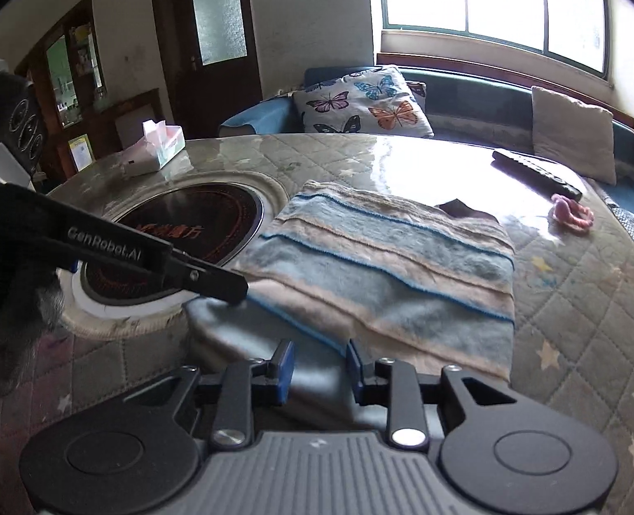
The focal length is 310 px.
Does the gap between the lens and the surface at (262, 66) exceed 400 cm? No.
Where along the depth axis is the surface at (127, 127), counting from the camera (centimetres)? 229.9 cm.
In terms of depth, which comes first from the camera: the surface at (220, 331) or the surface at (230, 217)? The surface at (220, 331).
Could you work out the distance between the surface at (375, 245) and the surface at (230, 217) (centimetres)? 18.6 cm.
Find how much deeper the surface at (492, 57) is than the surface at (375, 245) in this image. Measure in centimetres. 144.4 cm.
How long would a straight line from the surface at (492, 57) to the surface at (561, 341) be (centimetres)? 248.9 cm.
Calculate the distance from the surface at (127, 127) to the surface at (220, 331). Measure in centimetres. 302.7 cm.
